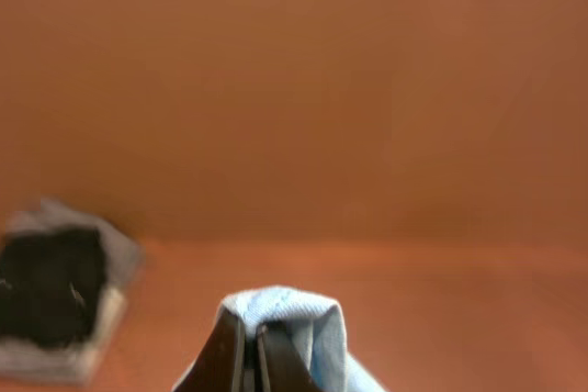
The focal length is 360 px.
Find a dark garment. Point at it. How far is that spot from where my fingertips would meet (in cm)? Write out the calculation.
Where the fingertips would meet: pixel (248, 324), depth ~ 9.5 cm
Dark garment: pixel (47, 278), depth ~ 57.7 cm
Ahead = object depth - fingertip depth = 57.7 - 9.5 = 48.2 cm
Right of the fingertips ~ -33.2 cm
Down from the fingertips ~ 9.6 cm
Distance = sqrt(ahead**2 + right**2 + down**2) = sqrt(48.2**2 + (-33.2)**2 + 9.6**2) = 59.3 cm
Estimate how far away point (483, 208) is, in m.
0.764
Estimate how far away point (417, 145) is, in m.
0.645
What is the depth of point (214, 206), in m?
0.740
